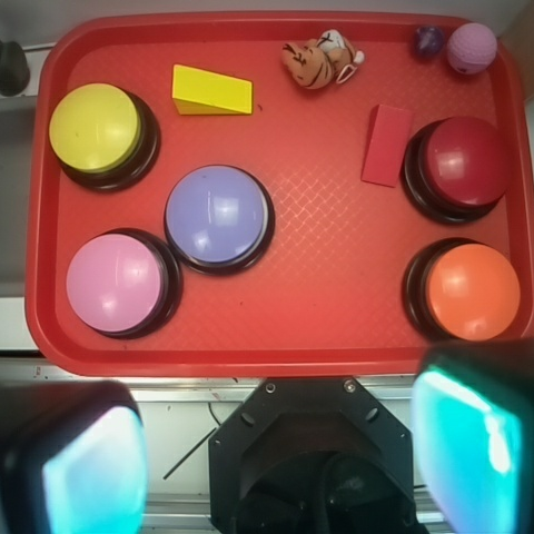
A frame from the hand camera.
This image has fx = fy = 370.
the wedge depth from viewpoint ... 284 mm
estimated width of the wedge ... 33 mm
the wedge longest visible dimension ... 63 mm
